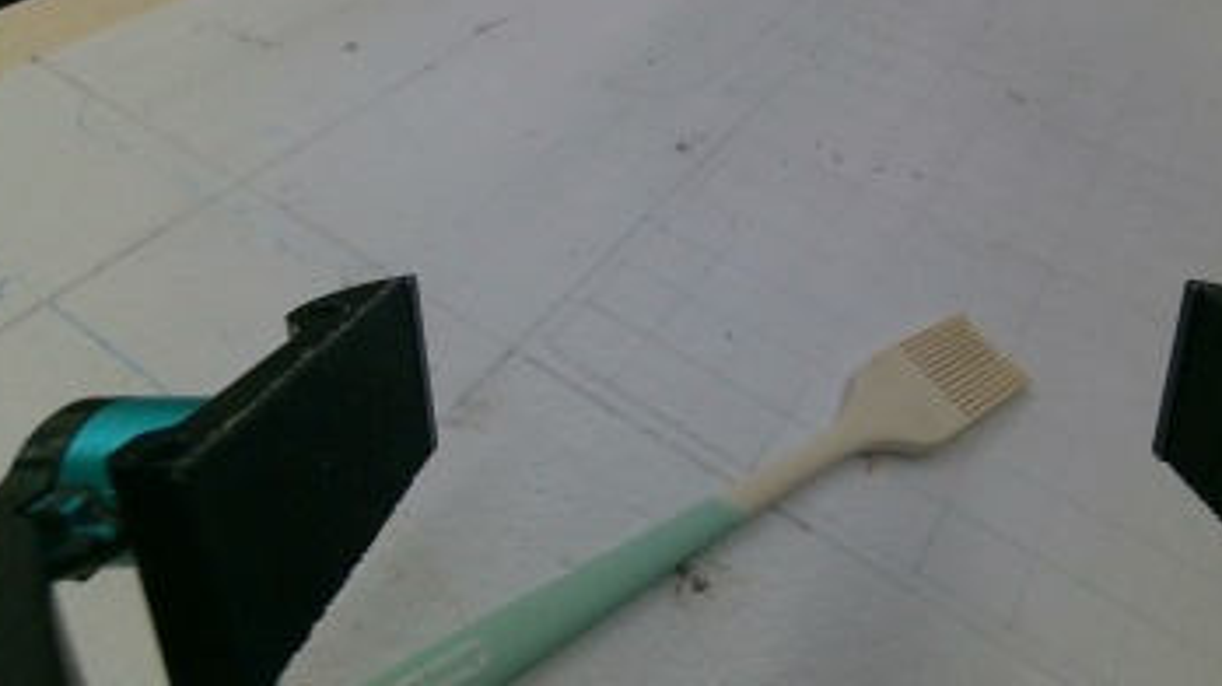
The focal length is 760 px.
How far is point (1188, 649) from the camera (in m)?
0.176
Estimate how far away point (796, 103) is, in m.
0.310
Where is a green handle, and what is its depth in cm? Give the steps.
Pixel: (498, 645)
Endpoints: (550, 581), (576, 630)
Apparent span = sqrt((576 - 550)^2 + (630 - 581)^2) = 55 px
Physical span: about 1.3 cm
Depth = focal length * physical span / apparent span = 760 * 1.3 / 55 = 18.0 cm
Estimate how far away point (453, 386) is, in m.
0.213
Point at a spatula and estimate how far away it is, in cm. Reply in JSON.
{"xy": [936, 379], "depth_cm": 21.5}
